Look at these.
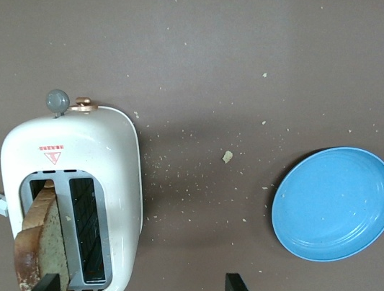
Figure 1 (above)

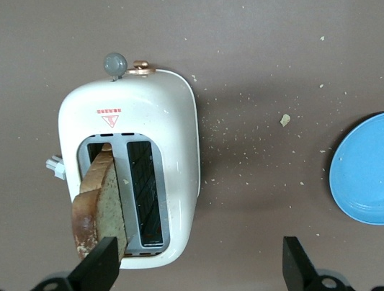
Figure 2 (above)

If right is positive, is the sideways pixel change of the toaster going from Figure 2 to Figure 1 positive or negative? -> negative
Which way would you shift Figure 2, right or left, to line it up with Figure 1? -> left
